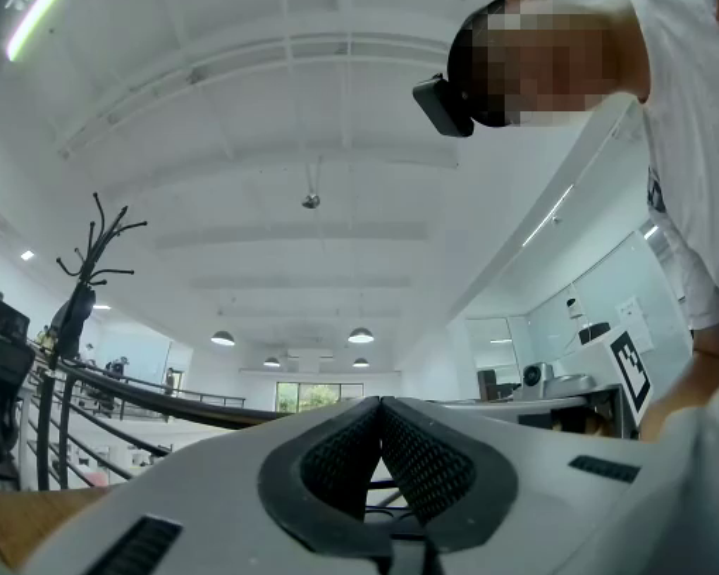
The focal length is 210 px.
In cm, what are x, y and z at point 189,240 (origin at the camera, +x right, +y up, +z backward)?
(-358.8, 101.4, -390.5)

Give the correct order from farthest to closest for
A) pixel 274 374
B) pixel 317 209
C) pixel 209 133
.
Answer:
pixel 274 374 → pixel 317 209 → pixel 209 133

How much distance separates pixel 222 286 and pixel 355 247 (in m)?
3.638

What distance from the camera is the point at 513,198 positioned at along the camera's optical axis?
1648 mm

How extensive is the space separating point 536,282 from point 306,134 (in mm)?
4529

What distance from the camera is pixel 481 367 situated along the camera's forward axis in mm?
3593

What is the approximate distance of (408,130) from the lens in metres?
2.312

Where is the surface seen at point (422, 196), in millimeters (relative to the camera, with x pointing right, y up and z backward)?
(983, 1472, -3200)

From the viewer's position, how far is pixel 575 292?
2592 millimetres

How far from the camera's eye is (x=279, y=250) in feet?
13.985

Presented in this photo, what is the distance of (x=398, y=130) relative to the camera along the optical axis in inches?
91.28

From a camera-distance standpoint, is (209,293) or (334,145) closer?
(334,145)

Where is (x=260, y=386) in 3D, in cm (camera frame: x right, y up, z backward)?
(-360.9, -350.6, -693.3)

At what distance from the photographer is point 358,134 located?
239.2 cm

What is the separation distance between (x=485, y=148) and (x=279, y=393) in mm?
8519

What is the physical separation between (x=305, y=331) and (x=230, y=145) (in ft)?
18.316

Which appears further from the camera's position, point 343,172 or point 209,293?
point 209,293

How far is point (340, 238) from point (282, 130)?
2092 millimetres

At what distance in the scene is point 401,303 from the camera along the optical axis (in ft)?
19.271

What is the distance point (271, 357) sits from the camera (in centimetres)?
745.0

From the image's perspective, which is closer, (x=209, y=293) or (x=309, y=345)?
(x=209, y=293)

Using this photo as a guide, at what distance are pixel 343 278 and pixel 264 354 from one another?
4.809 m

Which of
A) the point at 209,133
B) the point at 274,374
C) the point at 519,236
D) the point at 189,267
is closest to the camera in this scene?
the point at 519,236
